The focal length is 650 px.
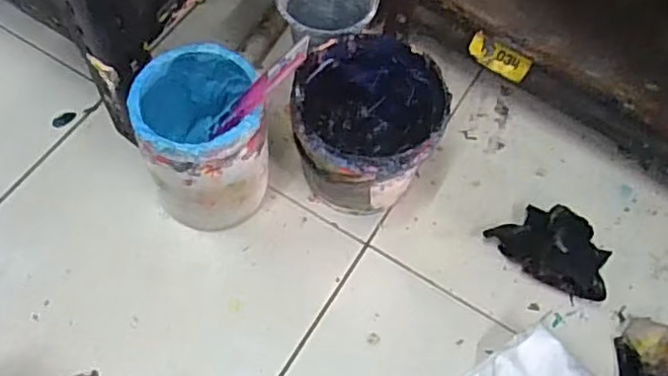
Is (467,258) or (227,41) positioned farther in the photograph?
(227,41)

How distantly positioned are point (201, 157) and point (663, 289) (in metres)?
0.428

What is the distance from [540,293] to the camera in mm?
587

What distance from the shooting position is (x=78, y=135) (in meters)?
0.635

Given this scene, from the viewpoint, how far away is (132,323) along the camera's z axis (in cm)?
55.0

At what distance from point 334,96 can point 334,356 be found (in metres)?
0.240

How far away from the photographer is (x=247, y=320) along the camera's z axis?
55.8cm

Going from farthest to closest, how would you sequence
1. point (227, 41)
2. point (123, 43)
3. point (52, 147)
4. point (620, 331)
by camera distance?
1. point (227, 41)
2. point (52, 147)
3. point (620, 331)
4. point (123, 43)

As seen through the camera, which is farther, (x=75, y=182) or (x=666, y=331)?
(x=75, y=182)

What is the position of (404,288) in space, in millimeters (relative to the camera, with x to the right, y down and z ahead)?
(63, 90, 580)

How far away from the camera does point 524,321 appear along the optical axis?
57.5 cm

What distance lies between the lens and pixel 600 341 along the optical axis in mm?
572

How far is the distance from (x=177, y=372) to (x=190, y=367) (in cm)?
1.1

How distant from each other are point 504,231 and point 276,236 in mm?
212

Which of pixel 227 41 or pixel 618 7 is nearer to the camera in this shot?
pixel 618 7

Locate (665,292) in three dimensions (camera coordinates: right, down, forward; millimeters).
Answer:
(301, 95, 591)

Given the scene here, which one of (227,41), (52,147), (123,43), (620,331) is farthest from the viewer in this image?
(227,41)

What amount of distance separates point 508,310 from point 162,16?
15.30 inches

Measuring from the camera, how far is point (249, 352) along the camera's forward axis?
1.788ft

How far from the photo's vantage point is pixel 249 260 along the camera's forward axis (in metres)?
0.583

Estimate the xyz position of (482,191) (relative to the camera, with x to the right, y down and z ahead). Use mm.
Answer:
(144, 4, 631)

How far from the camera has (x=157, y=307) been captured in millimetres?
558

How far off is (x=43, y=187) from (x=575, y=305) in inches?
19.65
